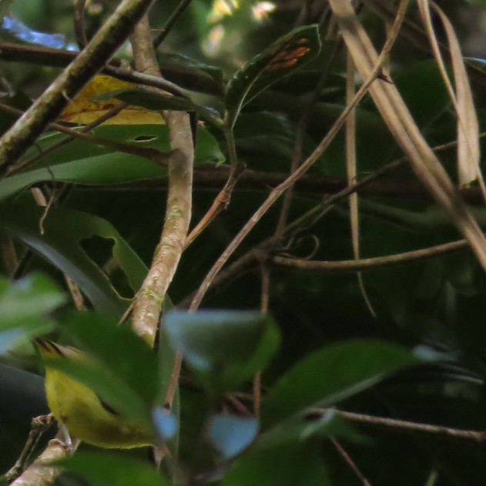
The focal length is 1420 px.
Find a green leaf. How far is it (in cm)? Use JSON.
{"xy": [91, 158], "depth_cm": 87.6}
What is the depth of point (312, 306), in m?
1.074
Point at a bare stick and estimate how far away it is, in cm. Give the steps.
Location: (173, 202)
Edge pixels: (145, 17), (154, 341)
Size in the image = sqrt((154 - 145)**2 + (341 - 17)**2) = 324 px
True size ~ 17.2 cm
Depth = focal length * true size / size in the image = 1420 * 17.2 / 324 = 75.4 cm
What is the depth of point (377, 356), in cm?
46.3
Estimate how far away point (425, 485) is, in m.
1.006
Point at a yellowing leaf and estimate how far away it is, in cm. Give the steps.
Location: (102, 107)
Edge pixels: (68, 102), (161, 115)
Size in the image = sqrt((161 - 68)**2 + (115 - 102)**2) = 94 px
True size ~ 5.8 cm
Depth = focal length * true size / size in the image = 1420 * 5.8 / 94 = 87.6 cm
